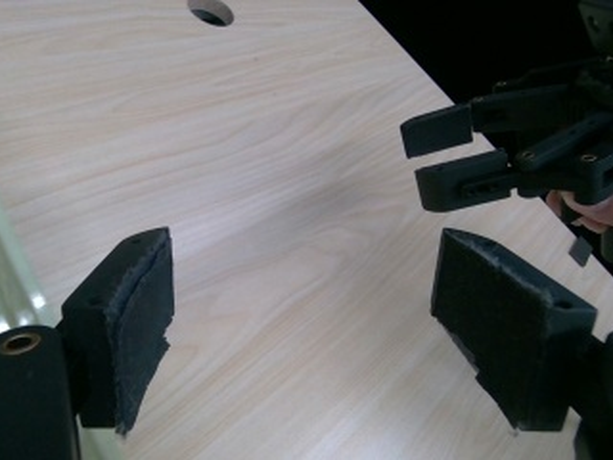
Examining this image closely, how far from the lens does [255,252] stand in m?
0.30

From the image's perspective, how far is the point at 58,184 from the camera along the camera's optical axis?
0.26m

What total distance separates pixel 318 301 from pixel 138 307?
237mm

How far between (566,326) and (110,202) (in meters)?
0.26

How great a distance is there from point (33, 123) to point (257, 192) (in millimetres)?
166

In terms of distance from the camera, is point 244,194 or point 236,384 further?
point 244,194

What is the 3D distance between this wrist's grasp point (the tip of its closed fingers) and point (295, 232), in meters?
0.21

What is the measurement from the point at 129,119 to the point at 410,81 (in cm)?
36.1

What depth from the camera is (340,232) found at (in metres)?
0.35

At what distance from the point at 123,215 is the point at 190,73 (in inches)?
6.34

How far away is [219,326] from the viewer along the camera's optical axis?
26.0 cm

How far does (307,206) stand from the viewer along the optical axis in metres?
0.35

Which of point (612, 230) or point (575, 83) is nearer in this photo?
point (575, 83)

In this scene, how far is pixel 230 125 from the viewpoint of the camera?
35.2 cm

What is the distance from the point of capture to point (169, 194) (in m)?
0.29

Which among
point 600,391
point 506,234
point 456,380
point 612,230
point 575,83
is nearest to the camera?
point 600,391

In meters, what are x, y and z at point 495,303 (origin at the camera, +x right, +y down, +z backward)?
(0.036, 0.014, -0.083)

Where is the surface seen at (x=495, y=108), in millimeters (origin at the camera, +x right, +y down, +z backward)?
(107, -69, -247)

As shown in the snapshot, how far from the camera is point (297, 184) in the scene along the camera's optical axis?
35.4 cm

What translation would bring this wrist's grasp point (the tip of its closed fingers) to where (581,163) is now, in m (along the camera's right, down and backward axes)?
(0.114, -0.035, -0.069)

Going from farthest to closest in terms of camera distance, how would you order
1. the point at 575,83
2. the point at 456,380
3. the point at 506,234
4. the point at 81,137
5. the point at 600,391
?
the point at 506,234, the point at 456,380, the point at 81,137, the point at 575,83, the point at 600,391

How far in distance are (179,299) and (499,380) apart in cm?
21.0

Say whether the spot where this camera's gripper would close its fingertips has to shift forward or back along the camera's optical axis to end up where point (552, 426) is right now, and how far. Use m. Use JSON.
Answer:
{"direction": "back", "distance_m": 0.037}

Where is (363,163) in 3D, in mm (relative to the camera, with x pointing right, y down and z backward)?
(53, -63, -406)

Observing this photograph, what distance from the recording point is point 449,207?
8.23 inches

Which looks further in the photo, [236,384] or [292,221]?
[292,221]

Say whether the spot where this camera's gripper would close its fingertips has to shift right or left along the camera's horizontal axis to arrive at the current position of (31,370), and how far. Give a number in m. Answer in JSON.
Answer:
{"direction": "left", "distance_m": 0.038}
